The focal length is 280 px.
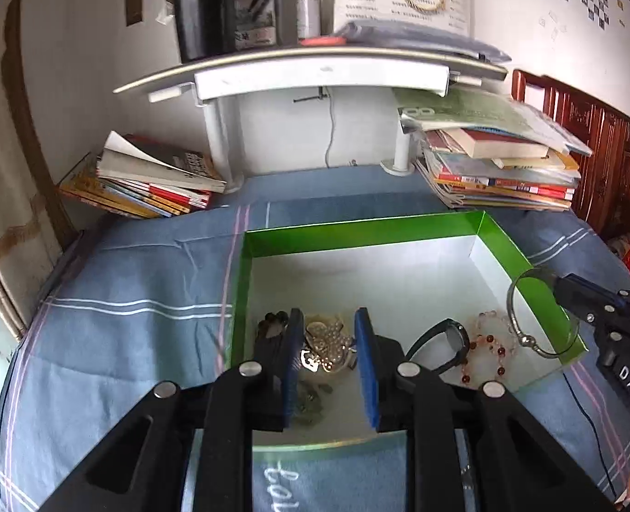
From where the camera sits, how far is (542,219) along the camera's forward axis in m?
0.362

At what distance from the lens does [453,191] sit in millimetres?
414

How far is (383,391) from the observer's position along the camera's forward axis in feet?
0.237

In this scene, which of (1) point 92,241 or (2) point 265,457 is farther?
(1) point 92,241

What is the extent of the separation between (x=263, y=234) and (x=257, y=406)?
0.734 feet

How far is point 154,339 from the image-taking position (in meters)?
0.260

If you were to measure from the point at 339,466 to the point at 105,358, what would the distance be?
26.9 cm

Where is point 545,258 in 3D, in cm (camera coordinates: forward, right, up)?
(31.4, 33.7, -0.8)

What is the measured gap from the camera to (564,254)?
30.3 cm

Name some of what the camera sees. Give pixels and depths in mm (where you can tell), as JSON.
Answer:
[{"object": "bangle", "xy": [518, 320]}, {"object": "black watch", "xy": [447, 343], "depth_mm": 245}, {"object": "red-and-clear bead bracelet", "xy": [489, 355]}, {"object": "shallow box", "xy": [364, 228], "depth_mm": 287}, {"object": "white raised shelf", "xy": [318, 72], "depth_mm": 215}]

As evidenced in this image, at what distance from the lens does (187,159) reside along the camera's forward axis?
1.518 ft

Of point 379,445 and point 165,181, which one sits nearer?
point 379,445

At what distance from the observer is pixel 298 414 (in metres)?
0.206

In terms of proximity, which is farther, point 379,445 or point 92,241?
point 92,241

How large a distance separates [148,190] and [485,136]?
0.518 metres

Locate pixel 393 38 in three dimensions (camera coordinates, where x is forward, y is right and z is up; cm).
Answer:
(24.0, 8.6, 24.4)

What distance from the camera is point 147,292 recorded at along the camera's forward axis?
1.023 feet

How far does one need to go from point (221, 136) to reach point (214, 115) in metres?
0.043
